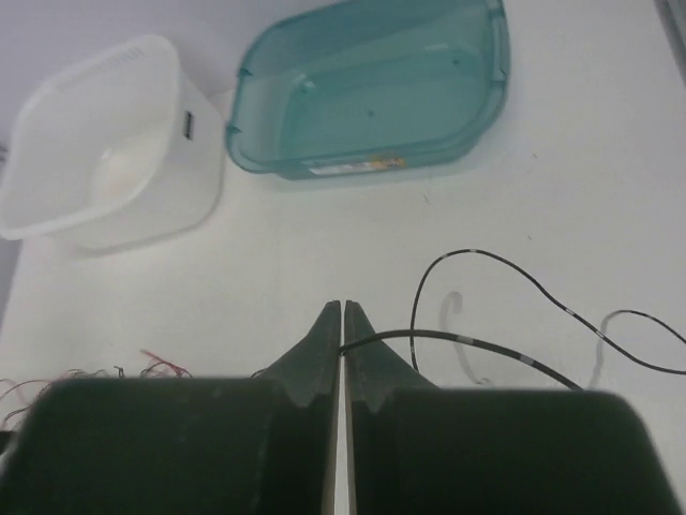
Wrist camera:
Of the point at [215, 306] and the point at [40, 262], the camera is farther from the point at [40, 262].
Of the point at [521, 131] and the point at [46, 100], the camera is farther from the point at [46, 100].
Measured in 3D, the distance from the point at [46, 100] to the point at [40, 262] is 11.7 inches.
